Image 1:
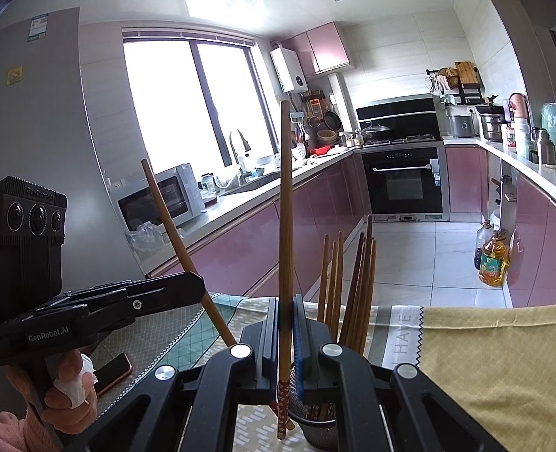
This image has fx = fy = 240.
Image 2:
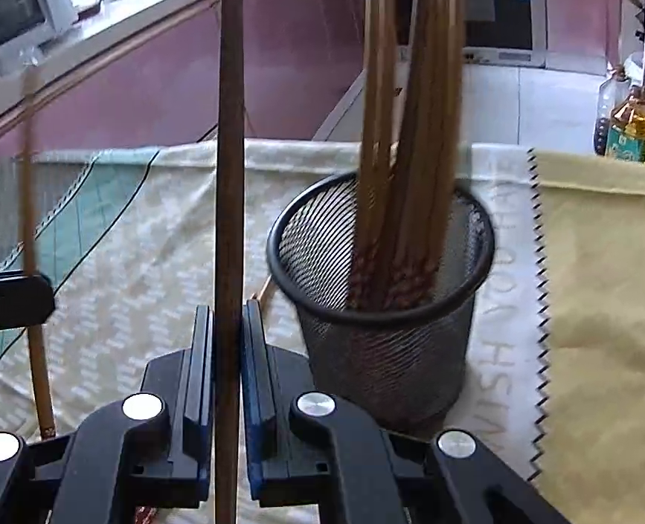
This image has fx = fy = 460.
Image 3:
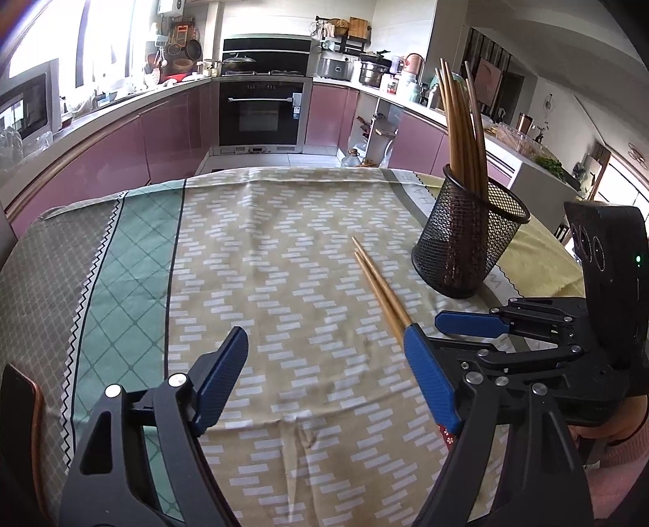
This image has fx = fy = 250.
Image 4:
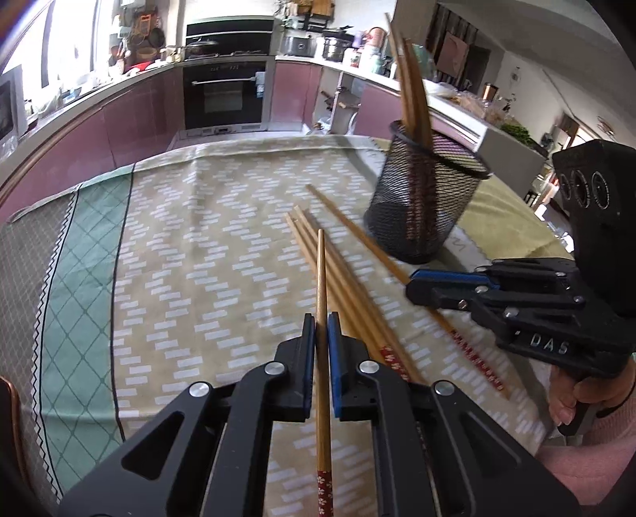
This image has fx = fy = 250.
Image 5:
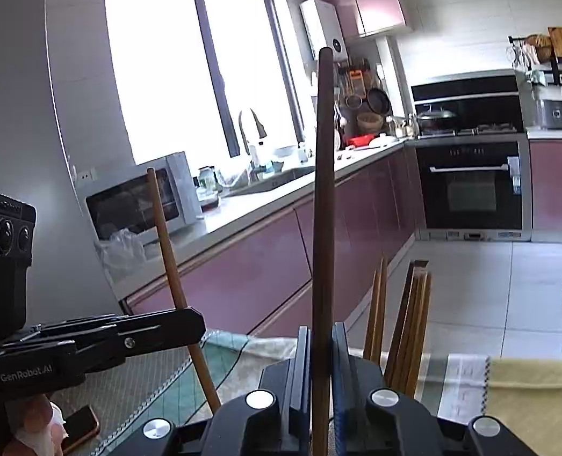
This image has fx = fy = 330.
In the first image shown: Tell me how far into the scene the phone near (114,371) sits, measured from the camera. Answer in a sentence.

In camera coordinates, the phone near (114,371) has a depth of 35.3 cm.

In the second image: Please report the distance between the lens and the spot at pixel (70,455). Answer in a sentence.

From the lens, the spot at pixel (70,455) is about 6.4 cm away.

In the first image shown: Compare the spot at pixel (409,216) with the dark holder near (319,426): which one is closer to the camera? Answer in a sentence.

From the camera's viewpoint, the closer of the spot at pixel (409,216) and the dark holder near (319,426) is the dark holder near (319,426).

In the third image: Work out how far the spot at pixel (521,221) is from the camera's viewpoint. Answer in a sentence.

From where the picture was taken, the spot at pixel (521,221) is about 14.8 cm away.

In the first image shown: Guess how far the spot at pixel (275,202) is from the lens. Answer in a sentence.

Measured from the camera, the spot at pixel (275,202) is 127.3 cm away.

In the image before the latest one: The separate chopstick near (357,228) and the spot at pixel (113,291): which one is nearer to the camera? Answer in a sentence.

Of the separate chopstick near (357,228) and the spot at pixel (113,291), the shallower in depth is the spot at pixel (113,291).

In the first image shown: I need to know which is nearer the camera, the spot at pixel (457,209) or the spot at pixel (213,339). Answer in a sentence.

Between the spot at pixel (457,209) and the spot at pixel (213,339), the one closer to the camera is the spot at pixel (213,339).

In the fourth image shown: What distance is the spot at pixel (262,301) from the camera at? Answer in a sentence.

Looking through the camera, the spot at pixel (262,301) is about 15.9 cm away.

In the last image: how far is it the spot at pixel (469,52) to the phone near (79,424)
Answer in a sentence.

Measured in 3D, the distance from the spot at pixel (469,52) to the phone near (79,424) is 305.3 cm.

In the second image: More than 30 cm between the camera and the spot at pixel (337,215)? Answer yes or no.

no

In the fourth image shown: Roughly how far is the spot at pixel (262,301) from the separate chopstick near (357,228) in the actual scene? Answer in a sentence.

Measured in 3D, the distance from the spot at pixel (262,301) to the separate chopstick near (357,228) is 11.3 cm.

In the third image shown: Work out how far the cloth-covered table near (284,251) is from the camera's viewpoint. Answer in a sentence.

Relative to the camera, the cloth-covered table near (284,251) sits at a depth of 22.2 cm.

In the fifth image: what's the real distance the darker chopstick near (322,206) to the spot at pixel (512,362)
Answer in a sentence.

Measured point to point, the darker chopstick near (322,206) and the spot at pixel (512,362) are 36.1 cm apart.

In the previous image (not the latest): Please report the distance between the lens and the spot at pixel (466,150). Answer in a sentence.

From the lens, the spot at pixel (466,150) is about 18.0 cm away.

